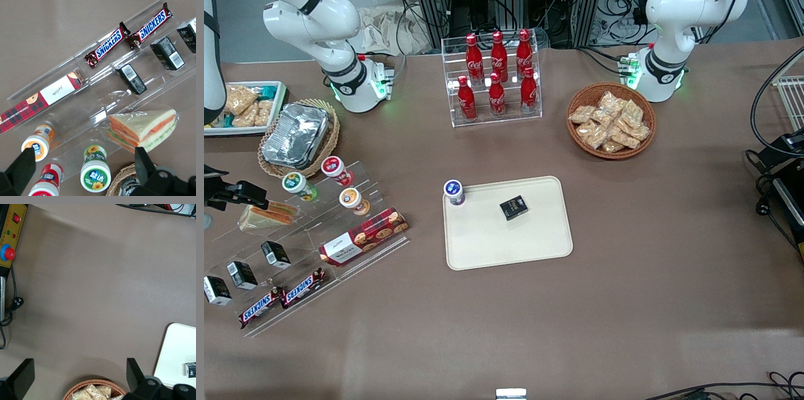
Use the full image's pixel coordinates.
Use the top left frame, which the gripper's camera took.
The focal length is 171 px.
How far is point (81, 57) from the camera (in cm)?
49.4
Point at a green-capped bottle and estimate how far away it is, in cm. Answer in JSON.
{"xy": [95, 174], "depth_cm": 30.2}
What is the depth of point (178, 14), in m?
0.480
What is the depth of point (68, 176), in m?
0.388
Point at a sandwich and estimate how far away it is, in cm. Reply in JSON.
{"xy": [143, 127], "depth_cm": 28.3}
